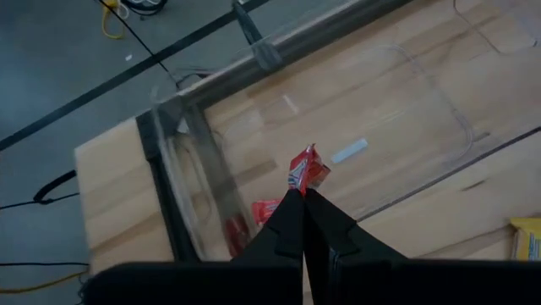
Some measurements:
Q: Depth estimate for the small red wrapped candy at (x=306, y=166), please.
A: About 11.1 cm
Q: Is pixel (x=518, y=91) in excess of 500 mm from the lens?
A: No
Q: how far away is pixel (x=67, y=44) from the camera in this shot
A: About 179.7 cm
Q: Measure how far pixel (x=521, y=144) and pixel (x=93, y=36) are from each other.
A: About 218.6 cm
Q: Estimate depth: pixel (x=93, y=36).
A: About 175.4 cm
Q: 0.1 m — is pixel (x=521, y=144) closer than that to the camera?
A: No
